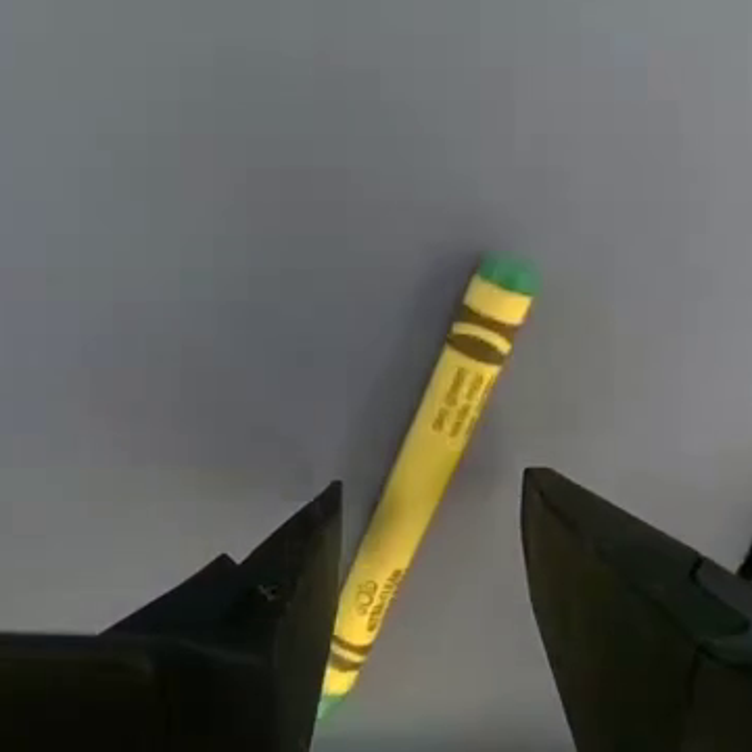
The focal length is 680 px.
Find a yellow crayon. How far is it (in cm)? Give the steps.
Location: (425, 452)
Opposite edges: (386, 476), (440, 499)
Size in the image = sqrt((440 - 386)**2 + (499 - 476)**2) = 59 px
Physical size ~ 1.0 cm
Depth = focal length * physical size / size in the image = 680 * 1.0 / 59 = 11.5 cm
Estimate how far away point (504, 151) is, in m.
0.103
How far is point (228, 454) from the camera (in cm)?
12.1
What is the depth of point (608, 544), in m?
0.076
